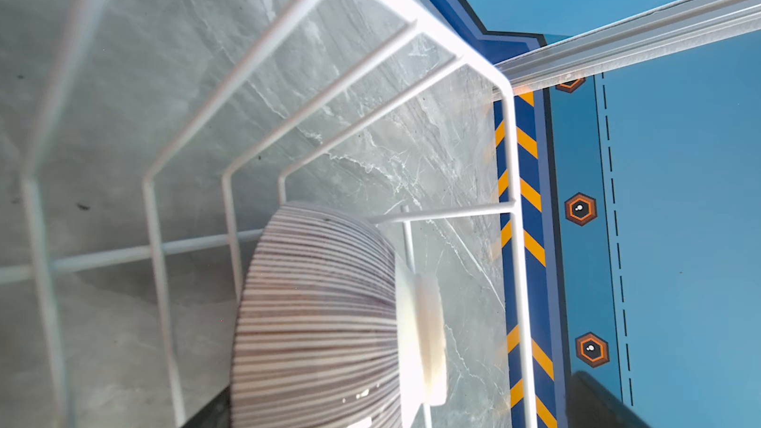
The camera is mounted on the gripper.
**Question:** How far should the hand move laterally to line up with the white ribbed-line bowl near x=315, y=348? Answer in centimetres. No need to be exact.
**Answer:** left 3 centimetres

